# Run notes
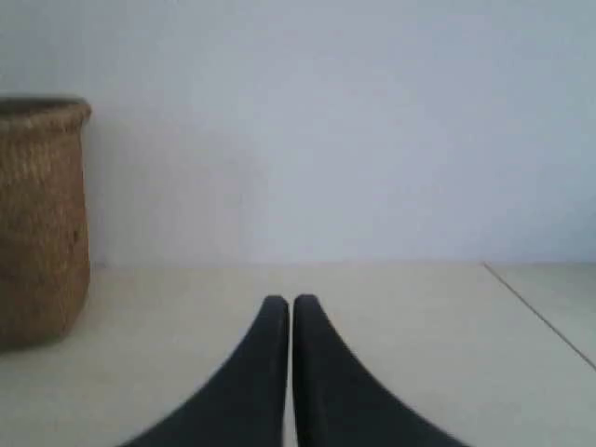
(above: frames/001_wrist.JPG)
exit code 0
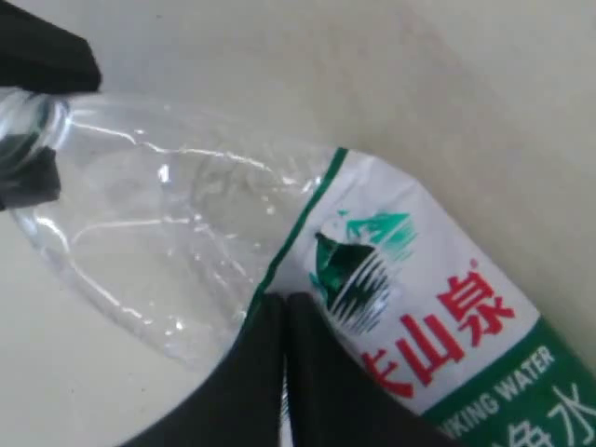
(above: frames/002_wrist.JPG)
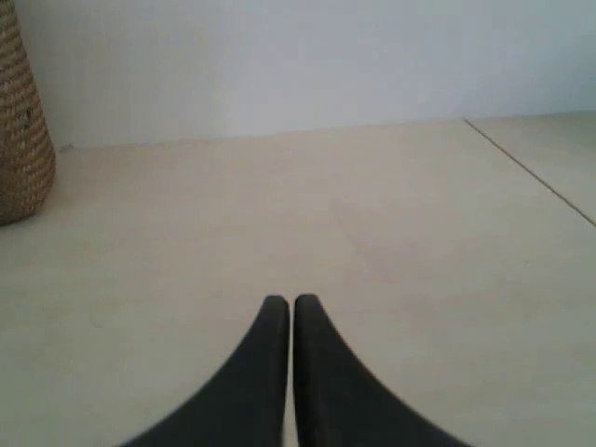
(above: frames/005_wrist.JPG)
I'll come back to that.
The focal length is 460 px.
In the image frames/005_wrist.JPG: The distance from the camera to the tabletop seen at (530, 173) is 0.56 metres.
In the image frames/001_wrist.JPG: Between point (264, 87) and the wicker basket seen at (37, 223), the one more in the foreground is the wicker basket seen at (37, 223).
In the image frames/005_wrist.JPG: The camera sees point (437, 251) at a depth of 0.43 metres.
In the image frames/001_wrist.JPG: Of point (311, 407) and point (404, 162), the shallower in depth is point (311, 407).
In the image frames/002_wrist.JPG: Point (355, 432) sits 0.06 metres from the camera.
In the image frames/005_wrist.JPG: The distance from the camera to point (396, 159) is 0.60 metres.
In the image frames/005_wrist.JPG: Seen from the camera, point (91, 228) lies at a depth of 0.48 metres.
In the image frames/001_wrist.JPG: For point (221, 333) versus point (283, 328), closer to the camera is point (283, 328).
